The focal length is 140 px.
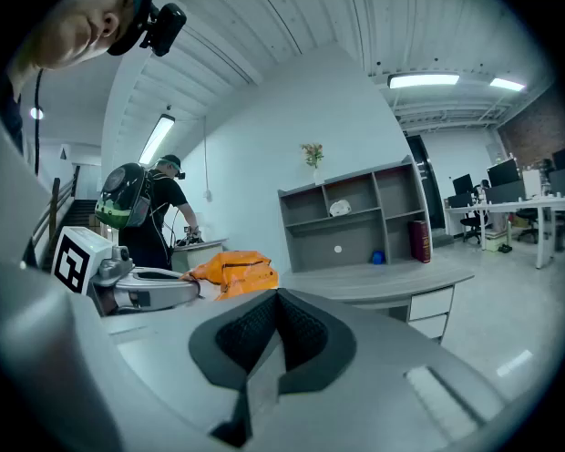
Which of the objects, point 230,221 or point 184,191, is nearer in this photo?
point 230,221

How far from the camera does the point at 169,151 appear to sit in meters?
2.033

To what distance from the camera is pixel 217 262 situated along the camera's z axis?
17.2 cm

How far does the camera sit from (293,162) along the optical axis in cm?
106.6

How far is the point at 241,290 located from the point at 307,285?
0.632m

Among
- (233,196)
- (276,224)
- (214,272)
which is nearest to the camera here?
(214,272)

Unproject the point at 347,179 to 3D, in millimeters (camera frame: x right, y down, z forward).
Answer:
(414, -292, 806)

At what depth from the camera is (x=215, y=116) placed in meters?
1.521

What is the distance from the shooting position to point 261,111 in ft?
3.901

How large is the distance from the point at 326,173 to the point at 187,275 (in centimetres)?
102.3

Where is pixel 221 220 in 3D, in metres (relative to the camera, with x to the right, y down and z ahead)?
(-0.678, -0.066, 1.462)

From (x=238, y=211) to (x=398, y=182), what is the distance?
4.465ft

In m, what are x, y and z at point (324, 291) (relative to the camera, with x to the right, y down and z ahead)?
(0.206, 0.316, 0.618)

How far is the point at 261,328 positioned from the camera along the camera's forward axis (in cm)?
7.8

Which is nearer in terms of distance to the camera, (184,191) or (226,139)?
(226,139)

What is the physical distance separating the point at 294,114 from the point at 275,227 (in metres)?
1.035

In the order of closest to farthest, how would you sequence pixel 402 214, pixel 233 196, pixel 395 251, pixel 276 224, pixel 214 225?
pixel 402 214, pixel 395 251, pixel 276 224, pixel 233 196, pixel 214 225

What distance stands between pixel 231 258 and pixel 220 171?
5.160ft

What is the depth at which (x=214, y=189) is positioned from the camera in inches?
59.33

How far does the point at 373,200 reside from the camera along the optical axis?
81.7 cm

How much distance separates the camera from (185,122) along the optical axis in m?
1.589

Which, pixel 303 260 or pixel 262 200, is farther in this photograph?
pixel 262 200

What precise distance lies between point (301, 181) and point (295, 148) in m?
0.293
